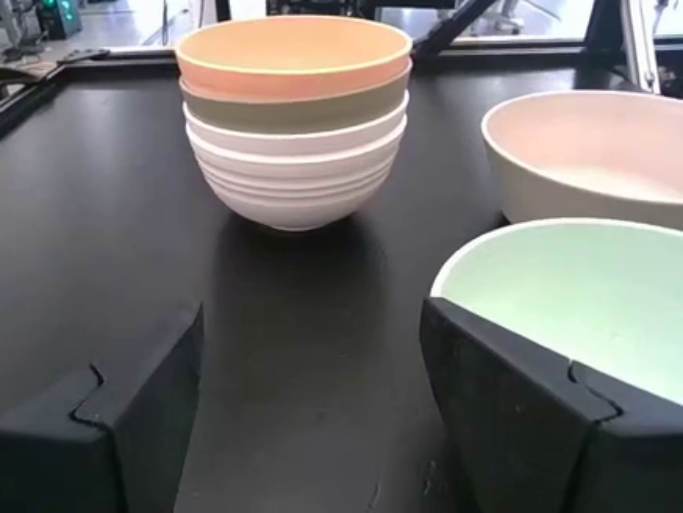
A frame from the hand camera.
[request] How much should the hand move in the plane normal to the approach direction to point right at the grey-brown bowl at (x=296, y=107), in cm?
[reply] 0.5 centimetres right and 2.7 centimetres up.
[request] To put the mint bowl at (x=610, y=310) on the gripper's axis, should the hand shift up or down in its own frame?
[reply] Down.
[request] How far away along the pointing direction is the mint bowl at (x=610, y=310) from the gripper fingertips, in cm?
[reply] 12.5 centimetres.
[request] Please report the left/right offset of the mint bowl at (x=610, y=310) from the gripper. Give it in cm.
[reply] 15.9 centimetres right.
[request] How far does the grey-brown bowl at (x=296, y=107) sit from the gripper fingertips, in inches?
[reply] 7.5 inches.
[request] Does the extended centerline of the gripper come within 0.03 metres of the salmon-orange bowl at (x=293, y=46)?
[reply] No.
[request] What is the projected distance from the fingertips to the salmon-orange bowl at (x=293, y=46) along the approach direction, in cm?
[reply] 31.5 centimetres.
